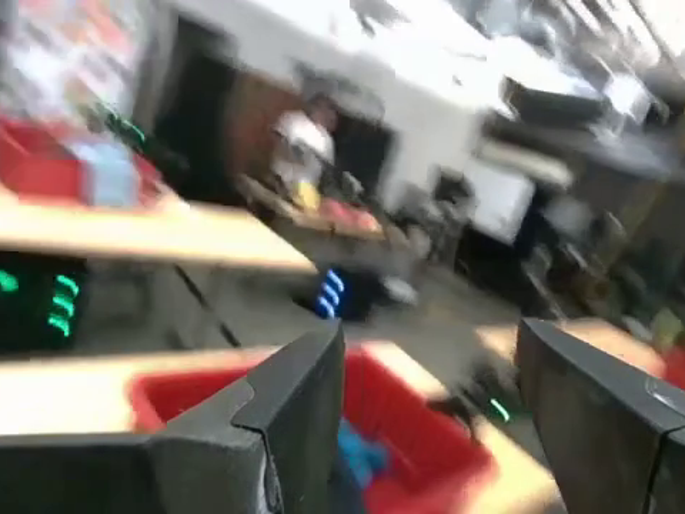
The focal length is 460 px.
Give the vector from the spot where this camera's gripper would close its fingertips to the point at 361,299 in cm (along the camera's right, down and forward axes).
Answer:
(14.6, 32.6, 369.2)

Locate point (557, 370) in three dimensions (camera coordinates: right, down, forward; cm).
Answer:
(3.9, 2.1, 8.1)

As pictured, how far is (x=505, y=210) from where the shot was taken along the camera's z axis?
14.668 feet

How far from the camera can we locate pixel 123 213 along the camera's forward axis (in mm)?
2167

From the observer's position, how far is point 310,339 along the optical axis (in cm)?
9.3

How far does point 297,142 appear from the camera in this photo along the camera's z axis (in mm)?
3957

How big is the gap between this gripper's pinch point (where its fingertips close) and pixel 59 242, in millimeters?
1885

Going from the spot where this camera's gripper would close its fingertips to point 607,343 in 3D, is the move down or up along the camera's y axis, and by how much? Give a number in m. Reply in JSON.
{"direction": "down", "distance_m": 0.445}

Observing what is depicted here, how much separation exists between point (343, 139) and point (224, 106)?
106.8 cm

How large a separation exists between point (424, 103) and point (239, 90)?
199.5 cm

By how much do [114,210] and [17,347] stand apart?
77.4 cm

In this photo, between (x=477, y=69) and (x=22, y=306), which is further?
(x=477, y=69)

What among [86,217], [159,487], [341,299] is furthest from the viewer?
[341,299]

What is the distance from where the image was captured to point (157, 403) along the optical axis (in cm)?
76.7

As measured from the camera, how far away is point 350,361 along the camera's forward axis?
1.05 metres

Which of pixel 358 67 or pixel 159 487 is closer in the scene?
pixel 159 487

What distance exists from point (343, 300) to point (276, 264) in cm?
161.6

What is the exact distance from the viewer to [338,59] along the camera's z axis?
4.61 metres

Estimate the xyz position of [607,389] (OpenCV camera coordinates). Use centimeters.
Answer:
(4.0, 2.0, 6.6)

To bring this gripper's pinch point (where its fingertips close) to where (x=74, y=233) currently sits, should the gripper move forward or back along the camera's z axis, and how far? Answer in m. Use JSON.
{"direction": "forward", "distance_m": 1.703}

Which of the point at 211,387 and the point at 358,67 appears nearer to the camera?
the point at 211,387

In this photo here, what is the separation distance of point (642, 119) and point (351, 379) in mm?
4033

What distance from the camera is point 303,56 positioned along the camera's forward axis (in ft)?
14.74

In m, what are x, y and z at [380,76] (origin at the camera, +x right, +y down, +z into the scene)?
(0.401, -1.865, 4.771)

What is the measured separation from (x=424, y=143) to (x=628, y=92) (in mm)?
1997

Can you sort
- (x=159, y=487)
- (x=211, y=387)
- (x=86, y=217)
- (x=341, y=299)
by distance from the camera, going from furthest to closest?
(x=341, y=299), (x=86, y=217), (x=211, y=387), (x=159, y=487)

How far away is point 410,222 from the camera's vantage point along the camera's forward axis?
15.492 feet
